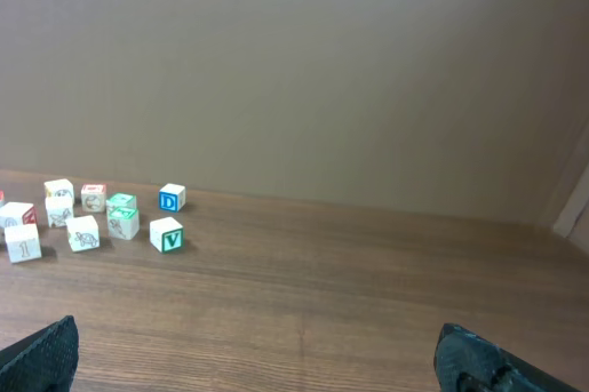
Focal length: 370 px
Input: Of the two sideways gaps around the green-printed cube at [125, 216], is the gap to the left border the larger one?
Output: No.
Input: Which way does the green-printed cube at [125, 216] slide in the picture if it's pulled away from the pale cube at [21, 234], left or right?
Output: Right.
